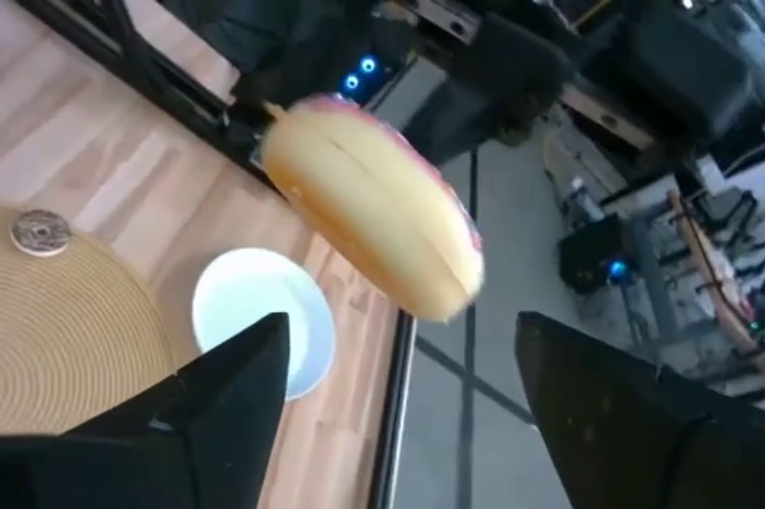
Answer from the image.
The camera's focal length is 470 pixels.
(1) Should a planner that only sees the right half of the picture be able to grasp the white plate seen at 253,284?
Solution: no
(2) Swinging the camera right or left: which one points it more away from the white plate seen at 253,284?
Solution: right
